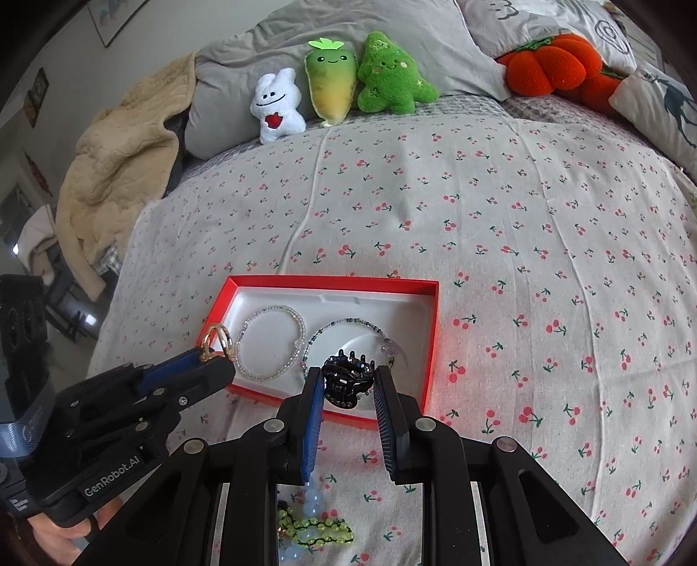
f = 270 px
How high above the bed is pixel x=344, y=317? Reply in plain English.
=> Measured up from the bed, pixel x=344, y=317 is at 0.029 m.
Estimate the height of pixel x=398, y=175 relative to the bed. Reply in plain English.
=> Measured up from the bed, pixel x=398, y=175 is at 0.016 m.
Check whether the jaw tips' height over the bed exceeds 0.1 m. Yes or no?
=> No.
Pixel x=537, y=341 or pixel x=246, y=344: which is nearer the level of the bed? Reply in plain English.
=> Of pixel x=537, y=341 and pixel x=246, y=344, pixel x=537, y=341 is lower.
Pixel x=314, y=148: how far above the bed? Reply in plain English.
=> Measured up from the bed, pixel x=314, y=148 is at 0.033 m.
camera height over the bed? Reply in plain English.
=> The lens's height over the bed is 0.189 m.
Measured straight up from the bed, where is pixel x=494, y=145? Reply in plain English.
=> Measured up from the bed, pixel x=494, y=145 is at 0.025 m.
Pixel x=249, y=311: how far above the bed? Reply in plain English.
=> Relative to the bed, the height of pixel x=249, y=311 is 0.031 m.
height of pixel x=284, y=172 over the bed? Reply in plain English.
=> Relative to the bed, the height of pixel x=284, y=172 is 0.022 m.
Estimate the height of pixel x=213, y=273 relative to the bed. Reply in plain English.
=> Measured up from the bed, pixel x=213, y=273 is at 0.000 m.
